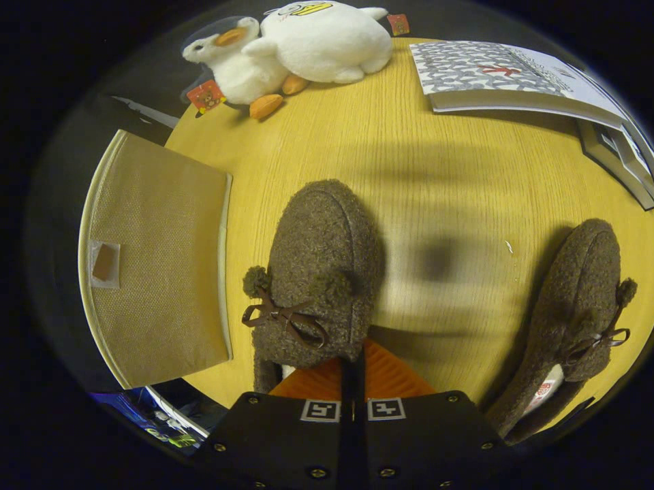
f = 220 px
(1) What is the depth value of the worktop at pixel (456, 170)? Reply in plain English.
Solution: Estimated at 0.160m.
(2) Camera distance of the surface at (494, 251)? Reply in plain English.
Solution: 0.141m from the camera.
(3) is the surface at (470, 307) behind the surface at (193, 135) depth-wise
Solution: No.
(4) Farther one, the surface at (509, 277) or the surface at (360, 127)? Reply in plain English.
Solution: The farther one is the surface at (360, 127).
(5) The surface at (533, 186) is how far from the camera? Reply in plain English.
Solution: About 0.129m.
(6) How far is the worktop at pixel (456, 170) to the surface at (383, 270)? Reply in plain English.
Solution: Somewhere around 0.119m.
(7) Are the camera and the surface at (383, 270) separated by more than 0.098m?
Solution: Yes.
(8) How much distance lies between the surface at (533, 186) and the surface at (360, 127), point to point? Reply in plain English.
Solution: I get 0.184m.
